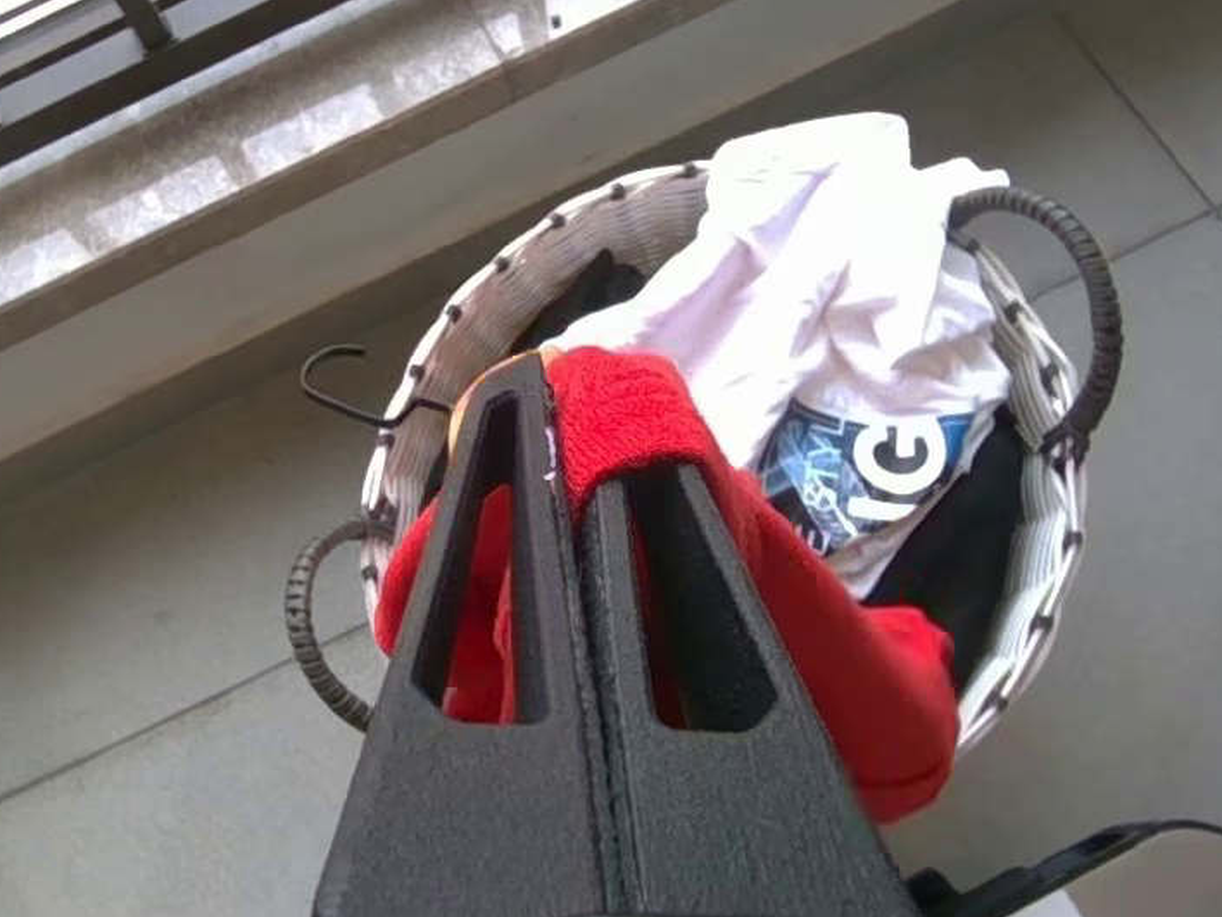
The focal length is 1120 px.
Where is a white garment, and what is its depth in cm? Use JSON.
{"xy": [813, 315], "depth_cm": 58.8}
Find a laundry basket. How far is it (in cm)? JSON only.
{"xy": [630, 220], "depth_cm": 65.9}
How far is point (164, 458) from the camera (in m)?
1.013
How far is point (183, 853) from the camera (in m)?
0.904
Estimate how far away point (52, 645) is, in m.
0.975
